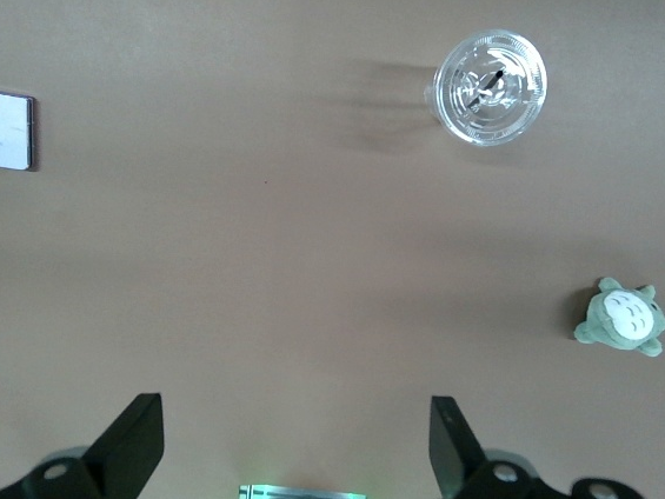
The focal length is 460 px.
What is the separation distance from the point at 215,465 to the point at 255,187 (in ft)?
1.402

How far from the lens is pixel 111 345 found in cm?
62.3

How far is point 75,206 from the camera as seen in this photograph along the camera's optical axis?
0.565 metres

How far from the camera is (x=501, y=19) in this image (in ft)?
1.677

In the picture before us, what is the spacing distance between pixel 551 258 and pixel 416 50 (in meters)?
0.319

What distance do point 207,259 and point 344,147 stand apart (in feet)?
0.740

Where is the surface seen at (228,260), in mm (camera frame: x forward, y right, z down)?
(590, -134, 14)

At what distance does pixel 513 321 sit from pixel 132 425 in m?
0.585

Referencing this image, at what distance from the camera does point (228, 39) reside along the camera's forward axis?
0.512 metres

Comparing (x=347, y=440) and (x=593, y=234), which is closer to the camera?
(x=593, y=234)

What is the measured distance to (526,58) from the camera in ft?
1.267

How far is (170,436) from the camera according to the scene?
2.193 feet

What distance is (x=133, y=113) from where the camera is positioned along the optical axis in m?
0.533

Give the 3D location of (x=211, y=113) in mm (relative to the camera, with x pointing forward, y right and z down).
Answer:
(535, -144, -161)

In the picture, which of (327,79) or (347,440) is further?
(347,440)

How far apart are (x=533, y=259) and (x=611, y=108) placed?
20.4cm

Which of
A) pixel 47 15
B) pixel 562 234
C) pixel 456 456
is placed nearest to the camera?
pixel 456 456

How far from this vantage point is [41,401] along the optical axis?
648 millimetres

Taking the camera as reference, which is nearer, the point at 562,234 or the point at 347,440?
the point at 562,234

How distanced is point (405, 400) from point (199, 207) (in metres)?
0.393

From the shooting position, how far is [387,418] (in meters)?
0.667

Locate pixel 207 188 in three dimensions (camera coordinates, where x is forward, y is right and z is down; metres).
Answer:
(0.562, -0.155, -0.075)

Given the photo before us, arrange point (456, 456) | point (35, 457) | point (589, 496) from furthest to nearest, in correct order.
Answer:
1. point (35, 457)
2. point (456, 456)
3. point (589, 496)
